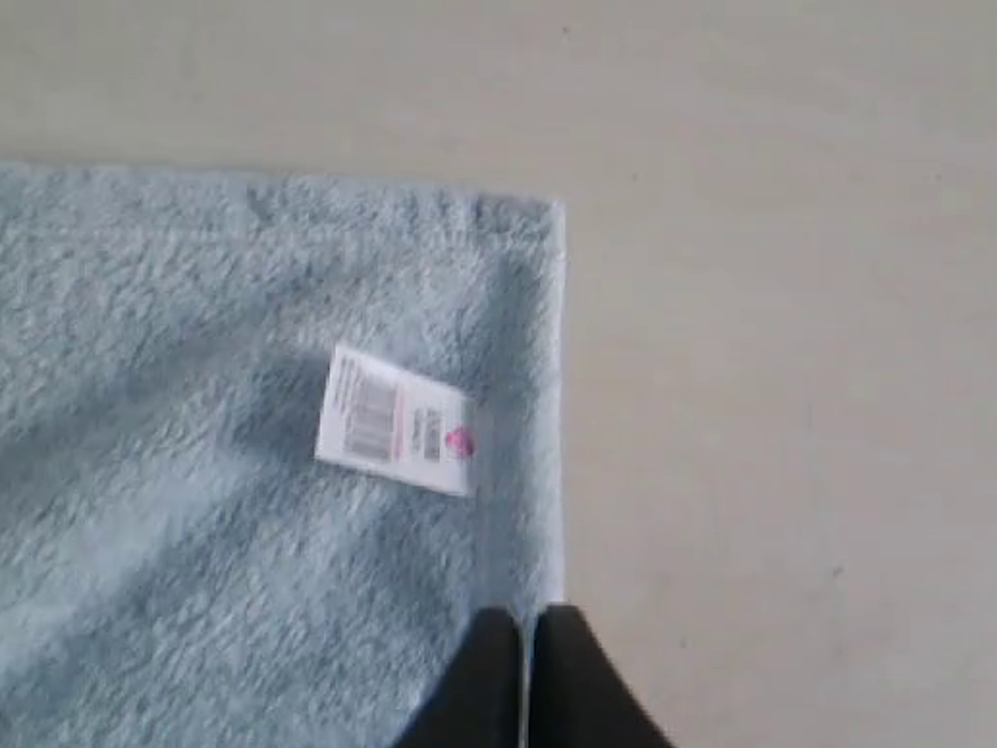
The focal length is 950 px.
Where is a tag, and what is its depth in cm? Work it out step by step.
Position in the image: (396, 423)
Edges: (325, 401), (472, 440)
Apparent size = √((472 − 325)² + (440 − 401)²) = 152 px
Physical size ≈ 3.8 cm
Distance = focal length × physical size / apparent size = 950 × 3.8 / 152 = 23.8 cm
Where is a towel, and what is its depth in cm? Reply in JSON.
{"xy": [189, 621], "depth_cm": 21.0}
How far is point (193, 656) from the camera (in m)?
0.208
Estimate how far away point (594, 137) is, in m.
0.284
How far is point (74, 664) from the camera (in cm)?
20.3
